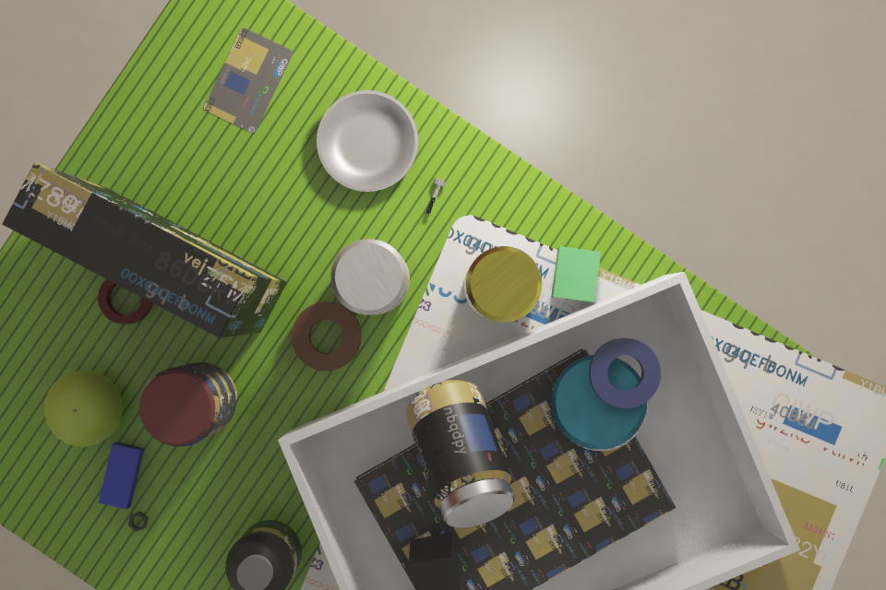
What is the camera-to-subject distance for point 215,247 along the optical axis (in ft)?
4.78

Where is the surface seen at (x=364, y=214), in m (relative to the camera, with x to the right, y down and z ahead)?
(-0.074, -0.076, 1.542)

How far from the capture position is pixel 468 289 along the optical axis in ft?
4.66

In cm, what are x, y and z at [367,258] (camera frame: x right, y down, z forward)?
(-6.5, -3.1, 141.9)

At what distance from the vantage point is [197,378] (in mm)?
1393

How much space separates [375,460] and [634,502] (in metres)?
0.24

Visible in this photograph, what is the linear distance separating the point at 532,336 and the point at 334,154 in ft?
0.89

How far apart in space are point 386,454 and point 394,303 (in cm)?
18.2

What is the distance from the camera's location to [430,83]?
2.19 meters

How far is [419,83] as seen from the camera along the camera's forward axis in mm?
2187

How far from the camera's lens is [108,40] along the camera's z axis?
2.19 m

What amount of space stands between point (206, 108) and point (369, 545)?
0.44m

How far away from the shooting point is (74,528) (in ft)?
5.05

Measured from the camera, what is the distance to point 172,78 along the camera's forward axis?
5.061 feet

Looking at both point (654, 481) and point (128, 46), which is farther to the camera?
point (128, 46)

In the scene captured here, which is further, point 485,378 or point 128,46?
point 128,46

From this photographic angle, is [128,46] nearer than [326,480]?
No
